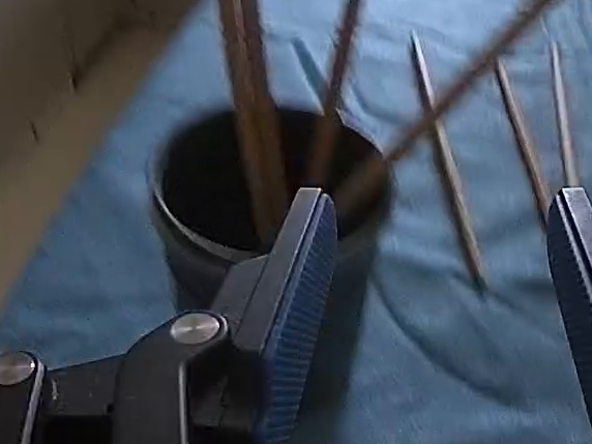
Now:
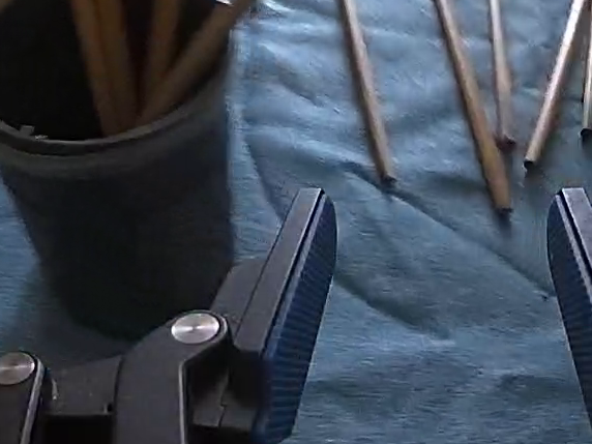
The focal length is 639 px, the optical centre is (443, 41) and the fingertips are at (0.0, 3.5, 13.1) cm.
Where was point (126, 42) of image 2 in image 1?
[283, 170]
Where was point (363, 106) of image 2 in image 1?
[456, 215]
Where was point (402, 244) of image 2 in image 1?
[495, 337]
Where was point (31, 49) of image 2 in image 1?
[205, 166]
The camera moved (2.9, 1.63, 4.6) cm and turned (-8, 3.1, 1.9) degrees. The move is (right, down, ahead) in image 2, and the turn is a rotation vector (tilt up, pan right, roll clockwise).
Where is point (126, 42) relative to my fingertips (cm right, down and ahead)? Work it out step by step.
In image 1: (283, 170)
Lens distortion: too large to triangulate
Depth ≈ 17.9 cm
Right of the camera ≈ -9.8 cm
Down from the camera ≈ 0.0 cm
From the fingertips = (right, down, depth) - fingertips = (-9.8, 0.0, 17.9) - (0.0, 3.5, 13.1) = (-9.8, -3.5, 4.8) cm
Between the fingers? no
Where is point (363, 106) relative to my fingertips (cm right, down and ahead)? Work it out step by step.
In image 1: (456, 215)
Lens distortion: small
Corrected for the turn = (456, 215) rotated by (8, -3.1, -1.9) degrees = (426, 122)
Parallax in x = 426 - 363 = 63 px
Pixels from centre = 426 - 443 = -17 px
Depth = (focal length * move right - pixels from centre * move ahead) / parallax = (639 * 2.9 - (-17) * 4.6) / 63 = (1853.1 - (-78.2)) / 63 = 1931.3 / 63 = 30.7 cm
Right of the camera = (x - centre x) * depth / focal length = (363 - 443) * 30.7 / 639 = -3.8 cm
Down from the camera = (y - centre y) * depth / focal length = (106 - 41) * 30.7 / 639 = 3.1 cm
From the fingertips = (right, down, depth) - fingertips = (-3.8, 3.1, 30.7) - (0.0, 3.5, 13.1) = (-3.8, -0.4, 17.6) cm
Between the fingers? no
